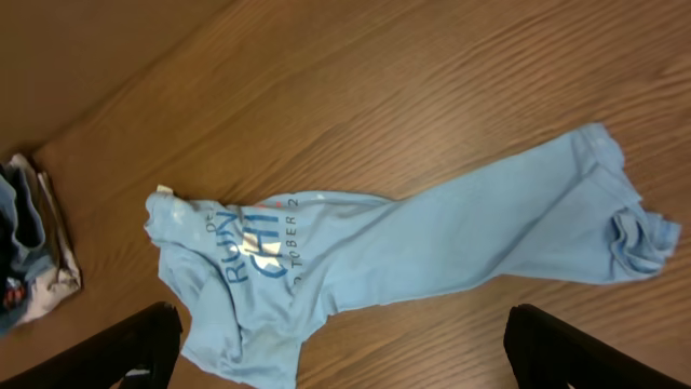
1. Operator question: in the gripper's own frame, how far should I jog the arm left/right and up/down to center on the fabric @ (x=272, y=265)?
9.8 cm to the left and 21.9 cm down
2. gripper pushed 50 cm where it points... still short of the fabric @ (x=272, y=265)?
no
